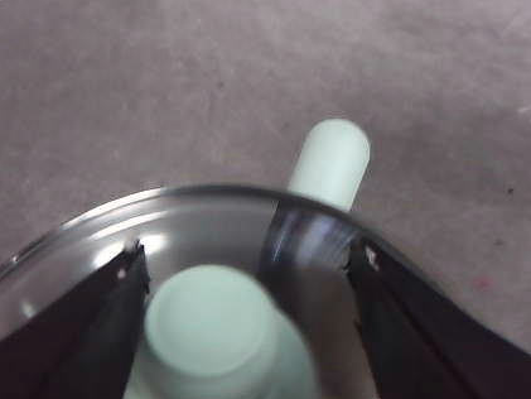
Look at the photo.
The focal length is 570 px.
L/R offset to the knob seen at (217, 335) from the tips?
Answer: 8 mm to the left.
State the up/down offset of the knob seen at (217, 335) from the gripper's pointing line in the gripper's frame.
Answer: 11 mm down.
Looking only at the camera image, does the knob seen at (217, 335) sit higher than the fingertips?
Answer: No.
